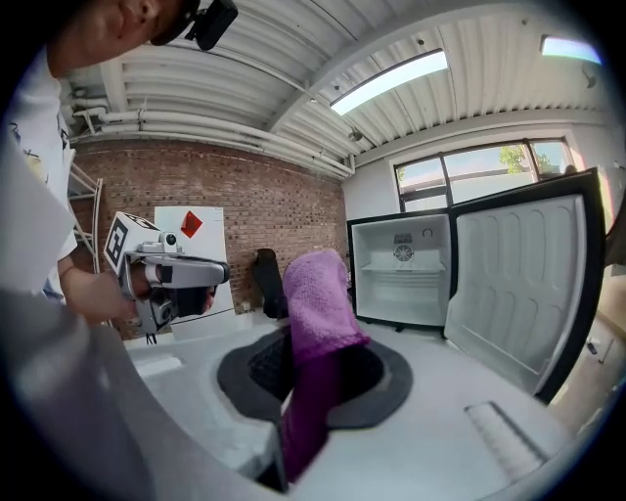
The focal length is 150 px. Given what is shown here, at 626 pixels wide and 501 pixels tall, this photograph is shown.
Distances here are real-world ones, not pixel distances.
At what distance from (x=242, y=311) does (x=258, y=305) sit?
21.7cm

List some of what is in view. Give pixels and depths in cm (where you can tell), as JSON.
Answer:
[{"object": "cloth", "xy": [318, 304]}, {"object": "fridge", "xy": [401, 279], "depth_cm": 66.4}]

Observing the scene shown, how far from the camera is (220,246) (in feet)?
3.20

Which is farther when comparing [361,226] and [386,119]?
[386,119]

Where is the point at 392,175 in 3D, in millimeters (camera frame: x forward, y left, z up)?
(2341, -1329, 1308)

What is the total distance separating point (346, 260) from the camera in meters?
3.01

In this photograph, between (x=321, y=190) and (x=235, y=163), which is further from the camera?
(x=321, y=190)

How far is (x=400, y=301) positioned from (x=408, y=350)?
0.30m

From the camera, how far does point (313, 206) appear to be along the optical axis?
241.8 cm

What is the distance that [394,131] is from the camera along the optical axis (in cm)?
184.0

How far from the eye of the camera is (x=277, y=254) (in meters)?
1.93

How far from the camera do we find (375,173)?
2538 mm

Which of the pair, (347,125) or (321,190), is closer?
(347,125)

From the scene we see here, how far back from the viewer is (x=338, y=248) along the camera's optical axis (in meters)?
2.84

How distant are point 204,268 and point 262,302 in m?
1.82

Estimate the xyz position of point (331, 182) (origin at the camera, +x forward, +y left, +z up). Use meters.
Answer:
(2.771, -0.250, 1.302)

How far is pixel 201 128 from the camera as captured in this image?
103.5 cm

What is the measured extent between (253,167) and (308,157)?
0.84 metres
